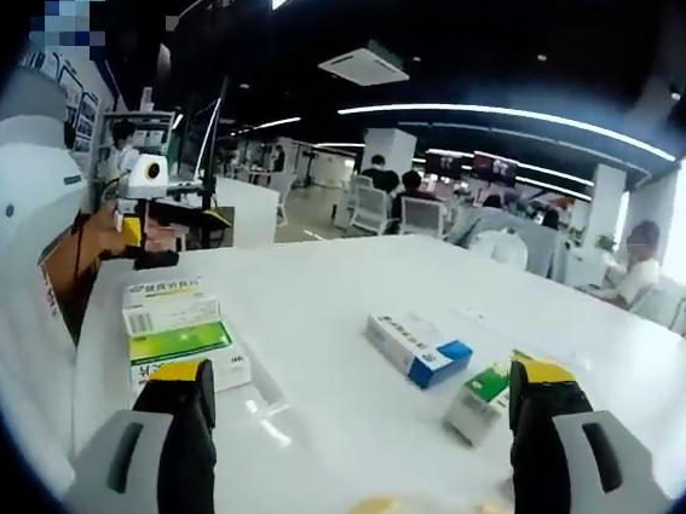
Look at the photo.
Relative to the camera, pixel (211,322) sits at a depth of 252 mm.
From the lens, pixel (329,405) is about 219 mm away.
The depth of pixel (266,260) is 563 mm.
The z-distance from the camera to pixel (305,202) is 4920 mm.
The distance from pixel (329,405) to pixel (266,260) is 401 mm.
